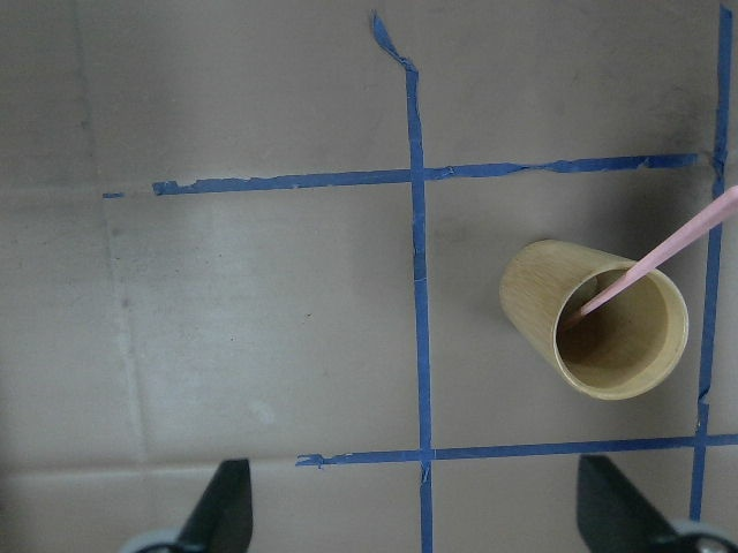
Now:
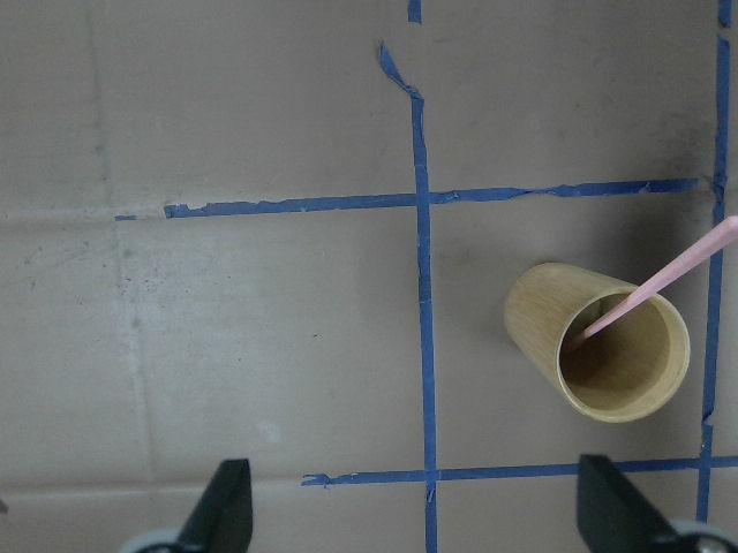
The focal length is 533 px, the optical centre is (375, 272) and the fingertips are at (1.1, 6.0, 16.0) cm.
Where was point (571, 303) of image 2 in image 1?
[568, 279]
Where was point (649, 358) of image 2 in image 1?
[647, 335]
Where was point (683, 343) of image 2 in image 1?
[681, 320]
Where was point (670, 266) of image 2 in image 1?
[669, 240]
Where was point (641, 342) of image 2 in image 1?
[639, 319]
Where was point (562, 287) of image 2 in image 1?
[559, 264]
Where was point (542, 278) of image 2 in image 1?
[539, 255]
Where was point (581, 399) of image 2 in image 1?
[578, 376]
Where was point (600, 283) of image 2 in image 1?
[598, 259]
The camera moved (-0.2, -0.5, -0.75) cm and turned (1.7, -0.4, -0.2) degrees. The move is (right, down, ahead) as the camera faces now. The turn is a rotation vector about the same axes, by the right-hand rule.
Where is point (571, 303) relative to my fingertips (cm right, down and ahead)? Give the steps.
Same point in image 1: (568, 279)
Lens distortion: small
Corrected for the turn = (568, 279) rotated by (-1.7, 0.4, 0.2) degrees = (572, 296)
Disparity in y = 296 - 303 = -7 px, too small to triangulate
Depth ~ 32.6 cm
Right of the camera = (x - centre x) * depth / focal length = (571 - 375) * 32.6 / 533 = 12.0 cm
Down from the camera = (y - centre y) * depth / focal length = (303 - 272) * 32.6 / 533 = 1.9 cm
From the fingertips = (right, down, depth) - fingertips = (12.0, 1.9, 32.6) - (1.1, 6.0, 16.0) = (10.9, -4.1, 16.6) cm
Between the fingers? no
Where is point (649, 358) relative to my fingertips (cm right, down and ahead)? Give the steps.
Same point in image 1: (647, 335)
Lens distortion: small
Corrected for the turn = (647, 335) rotated by (-1.7, 0.4, 0.2) degrees = (653, 352)
Disparity in y = 352 - 358 = -6 px, too small to triangulate
Depth ~ 34.7 cm
Right of the camera = (x - centre x) * depth / focal length = (649 - 375) * 34.7 / 533 = 17.8 cm
Down from the camera = (y - centre y) * depth / focal length = (358 - 272) * 34.7 / 533 = 5.6 cm
From the fingertips = (right, down, depth) - fingertips = (17.8, 5.6, 34.7) - (1.1, 6.0, 16.0) = (16.7, -0.4, 18.7) cm
Between the fingers? no
